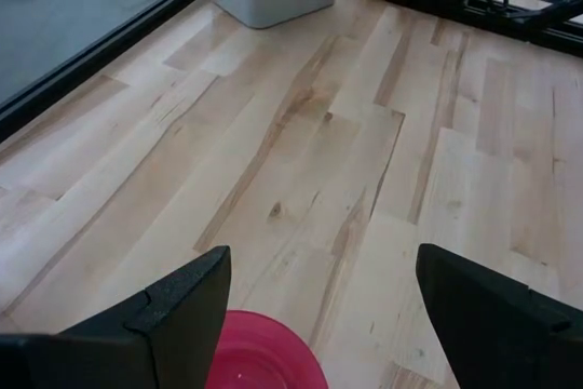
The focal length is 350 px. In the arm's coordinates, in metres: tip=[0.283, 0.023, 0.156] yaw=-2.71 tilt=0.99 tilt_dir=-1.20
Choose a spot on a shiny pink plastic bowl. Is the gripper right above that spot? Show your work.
Shiny pink plastic bowl: pixel (265, 358)
Spot straight below the gripper: (288, 359)
Gap right in the picture ≈ -0.015 m
Gap up in the picture ≈ 0.004 m
Picture right, in the arm's axes = (cos(yaw), sin(yaw)) = (cos(-2.71), sin(-2.71)) = (-0.908, -0.418)
Picture up, in the arm's axes = (-sin(yaw), cos(yaw)) = (0.418, -0.908)
Move = gap right * picture right + gap up * picture up = -0.015 * (-0.908, -0.418) + 0.004 * (0.418, -0.908) = (0.015, 0.003) m
New position = tip + move = (0.283, 0.023) + (0.015, 0.003) = (0.298, 0.026) m
Distance to move = sqrt(0.015^2 + 0.003^2) = 0.015 m
Lined up (within 0.02 m)? 0.015 < 0.02, so yes
